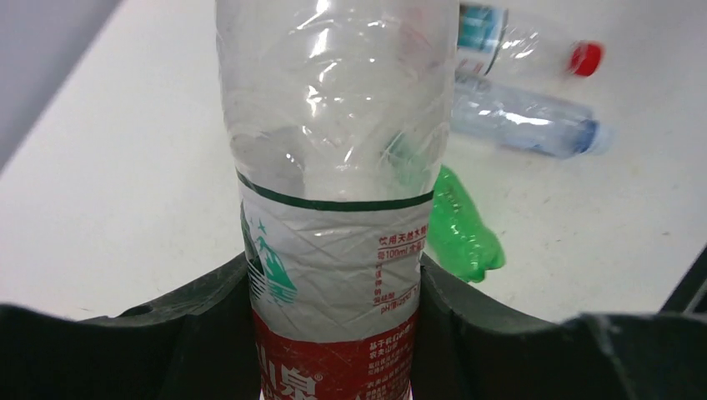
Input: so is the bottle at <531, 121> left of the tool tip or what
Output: nope
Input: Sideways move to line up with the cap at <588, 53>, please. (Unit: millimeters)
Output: 231 mm to the right
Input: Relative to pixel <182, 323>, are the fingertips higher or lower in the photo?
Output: higher
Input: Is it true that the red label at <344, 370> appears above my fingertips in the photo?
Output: nope
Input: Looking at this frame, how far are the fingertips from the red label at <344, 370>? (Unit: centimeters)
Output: 6 cm
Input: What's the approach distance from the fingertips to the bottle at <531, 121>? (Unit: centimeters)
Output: 21 cm
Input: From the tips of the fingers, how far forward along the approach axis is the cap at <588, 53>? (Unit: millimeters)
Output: 252 mm
